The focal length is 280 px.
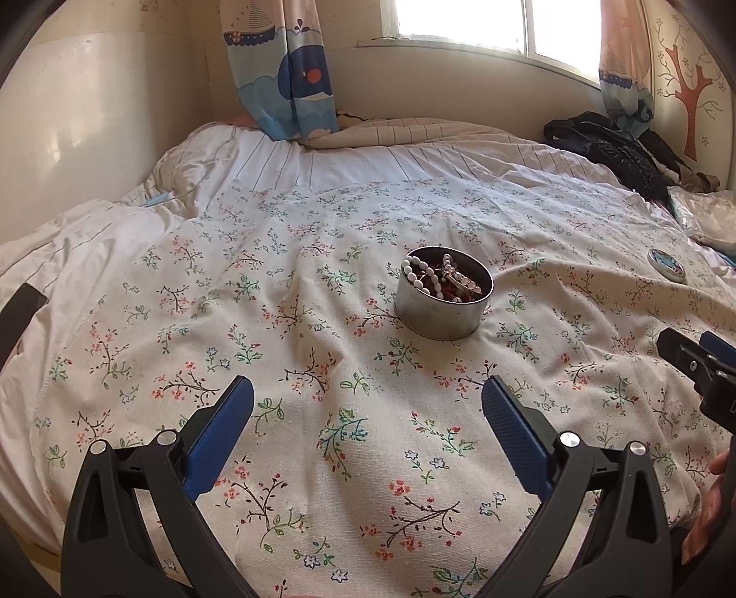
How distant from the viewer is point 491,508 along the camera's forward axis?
0.411 ft

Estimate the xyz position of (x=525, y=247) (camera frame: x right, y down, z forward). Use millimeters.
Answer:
(228, -74, 355)

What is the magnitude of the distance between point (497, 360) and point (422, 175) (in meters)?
0.54

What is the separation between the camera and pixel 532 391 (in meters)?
0.20

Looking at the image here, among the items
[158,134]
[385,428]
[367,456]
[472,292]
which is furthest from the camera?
[158,134]

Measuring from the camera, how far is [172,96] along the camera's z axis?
0.64 metres

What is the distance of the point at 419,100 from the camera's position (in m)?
0.92

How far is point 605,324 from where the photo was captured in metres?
0.25

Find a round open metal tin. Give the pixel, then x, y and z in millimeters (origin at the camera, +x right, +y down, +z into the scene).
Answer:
(442, 313), at (71, 13, 255)

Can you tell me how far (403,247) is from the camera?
38.7 cm

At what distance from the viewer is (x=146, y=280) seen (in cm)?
28.4

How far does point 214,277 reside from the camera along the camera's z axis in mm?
357

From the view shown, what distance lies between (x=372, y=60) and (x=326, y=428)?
1209 millimetres

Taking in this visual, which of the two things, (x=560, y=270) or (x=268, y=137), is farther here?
(x=268, y=137)

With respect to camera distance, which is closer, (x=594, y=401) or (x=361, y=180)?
(x=594, y=401)

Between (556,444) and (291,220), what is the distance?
0.50 meters

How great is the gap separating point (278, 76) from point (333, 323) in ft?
2.94

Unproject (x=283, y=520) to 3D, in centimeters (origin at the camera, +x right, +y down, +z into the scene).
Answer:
(-5.2, 14.0, 13.4)
